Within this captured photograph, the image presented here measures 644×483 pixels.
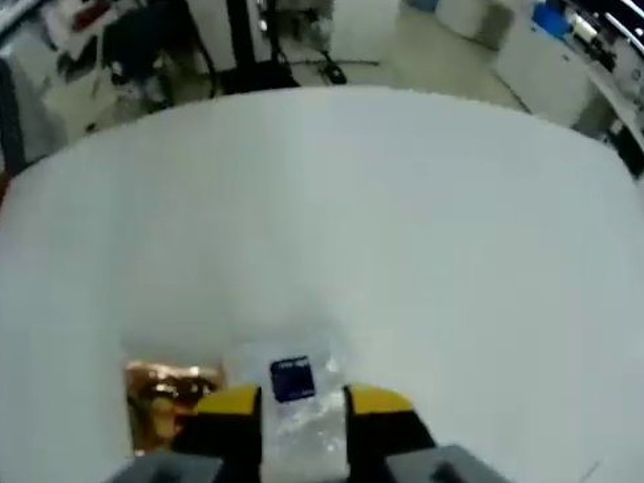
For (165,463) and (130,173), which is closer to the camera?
(165,463)

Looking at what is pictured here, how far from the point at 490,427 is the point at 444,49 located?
285.9cm

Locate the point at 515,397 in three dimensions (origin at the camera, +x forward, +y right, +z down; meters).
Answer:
(0.135, 0.138, 0.103)

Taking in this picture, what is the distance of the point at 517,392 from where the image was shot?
0.136 metres

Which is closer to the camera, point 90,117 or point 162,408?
point 162,408

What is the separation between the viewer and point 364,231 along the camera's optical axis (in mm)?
175

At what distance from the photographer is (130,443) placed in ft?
0.334

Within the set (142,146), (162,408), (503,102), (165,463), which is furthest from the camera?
(503,102)

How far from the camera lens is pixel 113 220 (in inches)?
6.39

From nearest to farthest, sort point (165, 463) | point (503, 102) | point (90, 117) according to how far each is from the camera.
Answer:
point (165, 463) < point (90, 117) < point (503, 102)

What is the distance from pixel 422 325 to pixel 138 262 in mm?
183

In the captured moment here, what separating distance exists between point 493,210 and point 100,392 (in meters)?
0.315

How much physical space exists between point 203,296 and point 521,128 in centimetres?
38.7

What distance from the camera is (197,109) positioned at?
0.214m

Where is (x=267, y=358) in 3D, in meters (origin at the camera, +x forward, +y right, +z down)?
(0.137, -0.029, 0.063)

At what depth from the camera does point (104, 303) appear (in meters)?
0.137

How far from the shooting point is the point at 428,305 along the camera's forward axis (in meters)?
0.158

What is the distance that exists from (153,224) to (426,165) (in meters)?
0.209

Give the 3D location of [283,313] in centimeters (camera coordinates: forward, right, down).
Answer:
(14.9, -2.1, 4.0)

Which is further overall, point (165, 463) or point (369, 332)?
point (369, 332)

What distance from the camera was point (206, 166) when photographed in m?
0.187

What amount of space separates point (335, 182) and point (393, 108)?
11.3 centimetres

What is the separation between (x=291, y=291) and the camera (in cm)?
15.5
